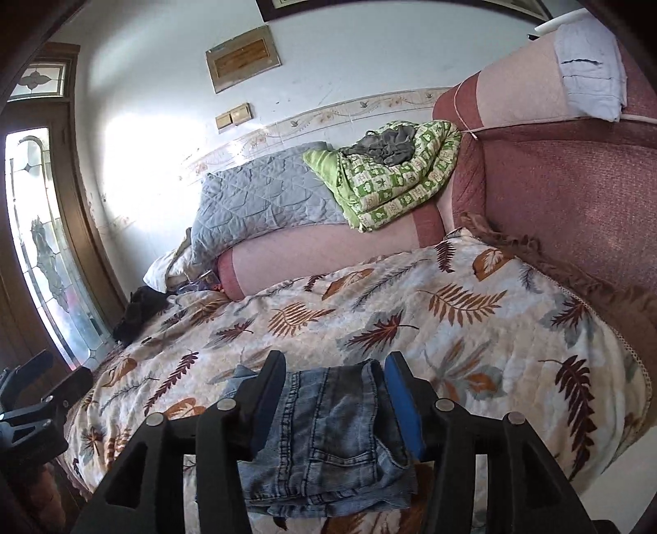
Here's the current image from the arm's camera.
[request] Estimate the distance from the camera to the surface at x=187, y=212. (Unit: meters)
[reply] 1.044
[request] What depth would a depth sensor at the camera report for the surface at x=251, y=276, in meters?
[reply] 0.842
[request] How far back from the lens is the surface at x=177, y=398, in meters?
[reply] 0.410
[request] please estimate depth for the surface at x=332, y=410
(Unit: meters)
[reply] 0.262
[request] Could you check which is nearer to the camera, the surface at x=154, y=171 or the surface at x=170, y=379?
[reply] surface at x=170, y=379
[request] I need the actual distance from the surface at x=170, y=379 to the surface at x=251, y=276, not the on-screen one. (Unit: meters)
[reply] 0.457
